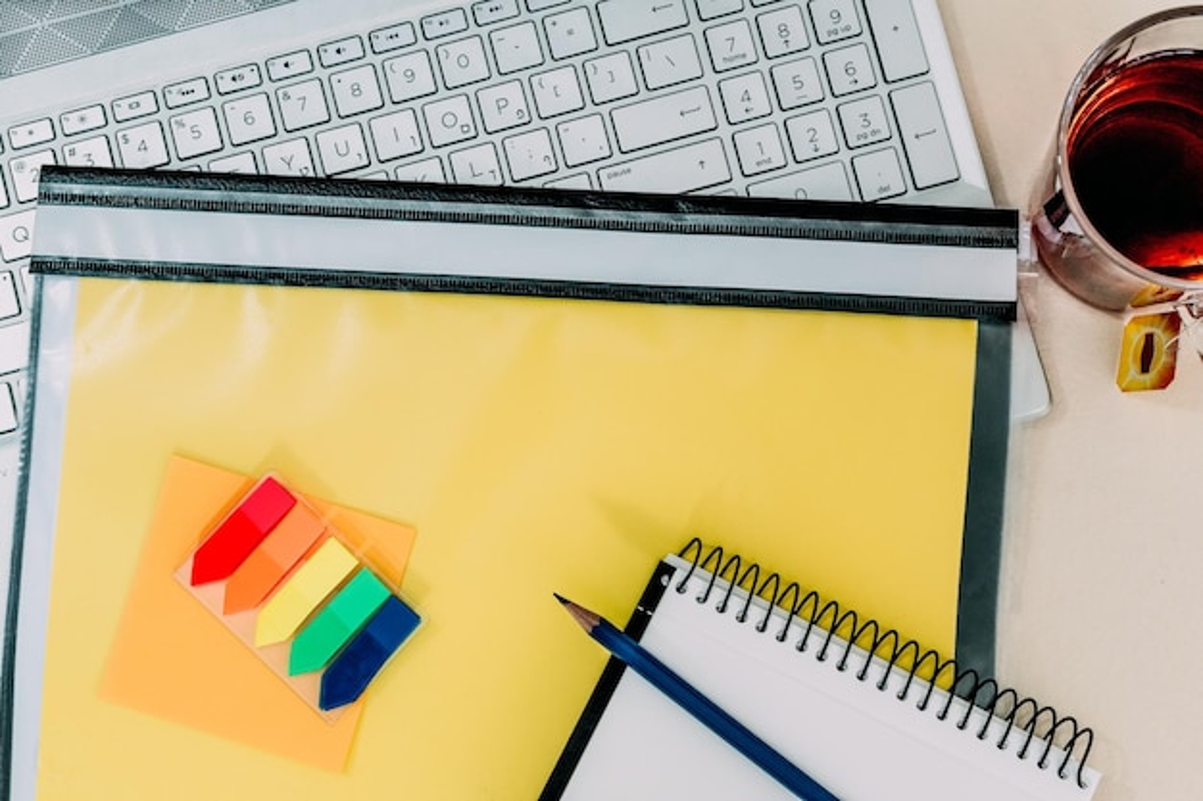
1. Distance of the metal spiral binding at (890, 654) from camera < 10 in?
No.
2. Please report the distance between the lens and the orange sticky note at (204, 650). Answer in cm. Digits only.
49.5
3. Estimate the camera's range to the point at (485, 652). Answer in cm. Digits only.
49.6
